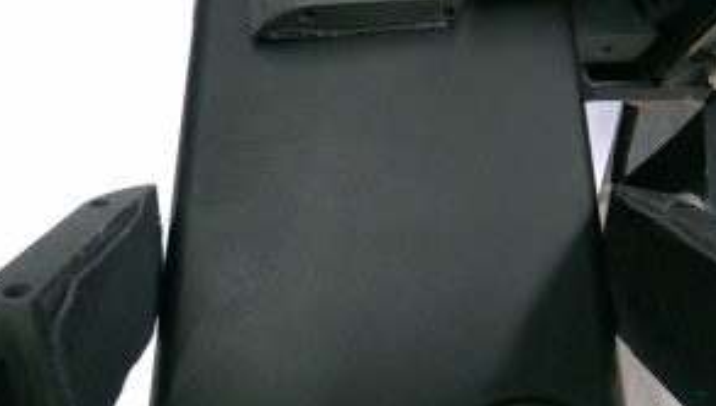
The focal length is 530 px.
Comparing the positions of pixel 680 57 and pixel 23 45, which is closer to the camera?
pixel 680 57

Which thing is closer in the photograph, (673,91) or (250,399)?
(250,399)

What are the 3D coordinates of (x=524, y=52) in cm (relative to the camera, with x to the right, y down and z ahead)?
(2.9, -2.7, 9.5)

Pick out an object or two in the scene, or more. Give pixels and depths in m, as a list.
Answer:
- plate (379,250): 0.084 m

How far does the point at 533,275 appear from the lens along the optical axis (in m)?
0.09

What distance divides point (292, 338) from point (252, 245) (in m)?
0.02

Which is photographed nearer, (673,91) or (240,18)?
(240,18)

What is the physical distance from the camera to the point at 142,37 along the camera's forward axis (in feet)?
0.70

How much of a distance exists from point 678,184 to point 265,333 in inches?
17.33

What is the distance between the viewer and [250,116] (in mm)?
89

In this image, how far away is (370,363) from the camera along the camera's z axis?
7.9 centimetres

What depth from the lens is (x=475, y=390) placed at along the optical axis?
0.261ft

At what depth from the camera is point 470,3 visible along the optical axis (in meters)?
0.10

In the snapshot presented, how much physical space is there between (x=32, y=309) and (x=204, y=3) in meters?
0.06

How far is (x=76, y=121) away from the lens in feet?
0.65

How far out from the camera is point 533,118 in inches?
3.60

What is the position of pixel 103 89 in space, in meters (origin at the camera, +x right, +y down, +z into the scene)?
(-0.099, -0.044, 0.204)
